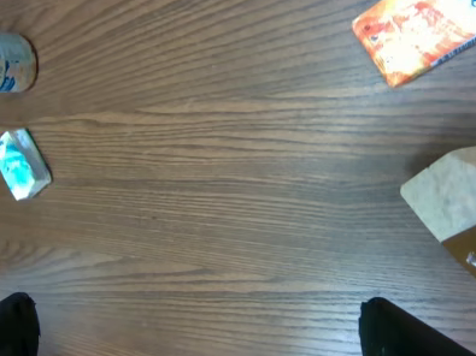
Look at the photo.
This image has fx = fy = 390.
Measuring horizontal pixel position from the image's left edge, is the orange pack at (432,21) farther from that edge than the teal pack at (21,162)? yes
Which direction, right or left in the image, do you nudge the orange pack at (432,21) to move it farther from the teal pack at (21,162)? right
